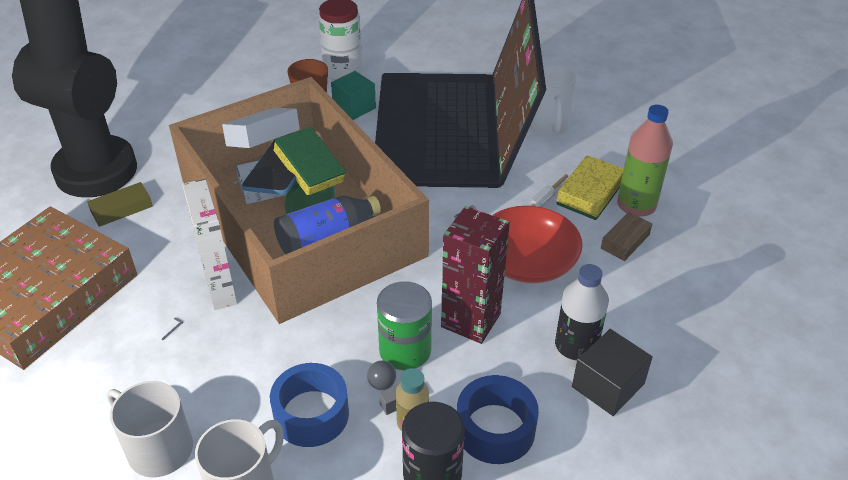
Depth-wise, of the box at (611, 371) and the bowl at (539, 244), the nearer is the box.
Depth-wise, of pixel (371, 26) and the block at (626, 236), the nearer is the block at (626, 236).
Depth-wise, of the sponge at (309, 160) and pixel (204, 479), the nearer is pixel (204, 479).
Depth-wise, of pixel (446, 161) and pixel (79, 248), the nearer is pixel (79, 248).
Depth-wise, of pixel (505, 295) and pixel (552, 50), the nearer is pixel (505, 295).
